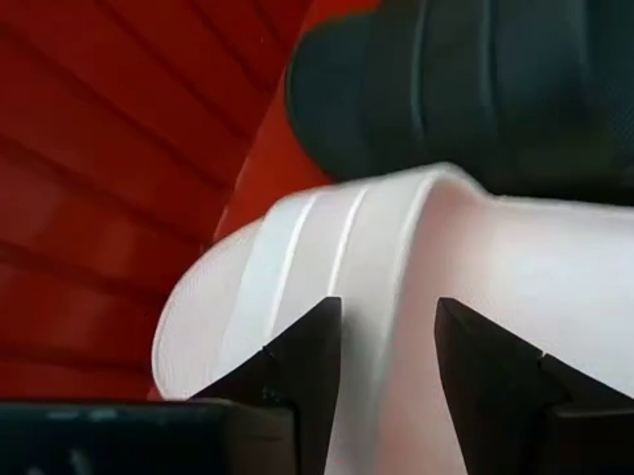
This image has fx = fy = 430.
Prompt: What depth would a depth sensor at the camera report for the black slide at pixel (521, 79)?
(A) 63 mm (B) 118 mm
Response: (B) 118 mm

Prompt: How distant is the black slide at pixel (521, 79) from the ribbed strap at pixel (308, 238)?
(A) 78 mm (B) 190 mm (C) 297 mm (D) 122 mm
Response: (A) 78 mm

Prompt: The ribbed strap at pixel (308, 238) vs the spot at pixel (567, 381): is the first one nearer the camera?
(A) Yes (B) No
Response: (B) No

Prompt: Estimate the distance between the camera and the spot at pixel (490, 370).
(A) 70 mm (B) 46 mm
Response: (A) 70 mm

Prompt: Which of these two is further from the camera: the spot at pixel (513, 168), the spot at pixel (307, 327)?
(A) the spot at pixel (307, 327) (B) the spot at pixel (513, 168)
Response: (B) the spot at pixel (513, 168)

Prompt: How far away from the viewer does the spot at pixel (328, 236) sit?
(A) 206 mm (B) 83 mm (C) 53 mm (D) 131 mm
Response: (D) 131 mm

Prompt: which is nearer, the spot at pixel (201, 322) or the spot at pixel (311, 264)
(A) the spot at pixel (201, 322) (B) the spot at pixel (311, 264)
Response: (B) the spot at pixel (311, 264)

Prompt: How far would I have to move to get from the spot at pixel (513, 168) to the spot at pixel (311, 264) in a straight line?
(A) 47 mm (B) 71 mm (C) 21 mm (D) 32 mm
Response: (B) 71 mm

